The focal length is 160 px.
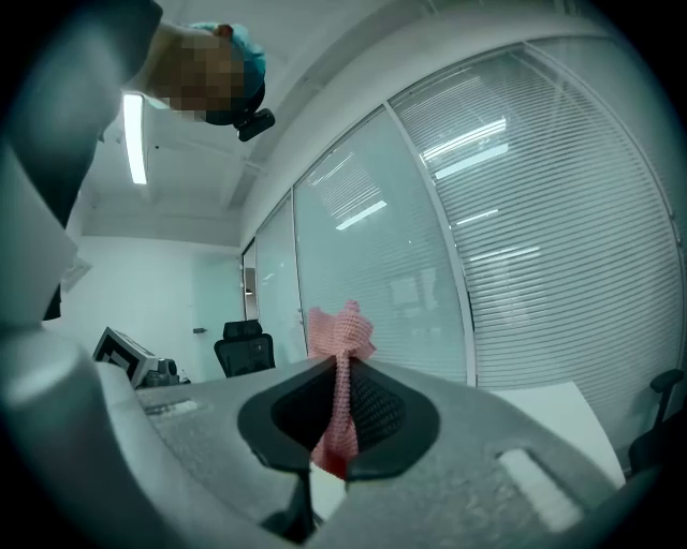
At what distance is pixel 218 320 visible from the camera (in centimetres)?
224.5

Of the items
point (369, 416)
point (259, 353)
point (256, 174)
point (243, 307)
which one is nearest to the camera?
point (369, 416)

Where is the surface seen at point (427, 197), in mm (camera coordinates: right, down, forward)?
(376, -345, 650)

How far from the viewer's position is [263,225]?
6.649 ft

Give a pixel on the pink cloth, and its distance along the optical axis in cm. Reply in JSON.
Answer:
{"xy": [339, 345], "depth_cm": 10.3}

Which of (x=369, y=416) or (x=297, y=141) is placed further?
(x=297, y=141)

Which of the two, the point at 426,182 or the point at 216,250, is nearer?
the point at 426,182

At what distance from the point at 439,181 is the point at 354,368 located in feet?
2.705

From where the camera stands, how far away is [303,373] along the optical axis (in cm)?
7.6

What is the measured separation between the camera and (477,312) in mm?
504

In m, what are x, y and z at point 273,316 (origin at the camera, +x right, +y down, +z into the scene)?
(-0.809, 0.489, 1.703)

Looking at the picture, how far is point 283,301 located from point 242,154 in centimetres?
234.1

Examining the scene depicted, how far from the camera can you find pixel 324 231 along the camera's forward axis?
3.682ft

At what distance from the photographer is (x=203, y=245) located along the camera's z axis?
7.492ft

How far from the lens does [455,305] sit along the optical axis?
0.563m

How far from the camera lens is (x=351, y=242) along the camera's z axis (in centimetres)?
94.8

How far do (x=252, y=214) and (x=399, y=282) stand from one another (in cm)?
255.5

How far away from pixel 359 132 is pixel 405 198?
2.310ft
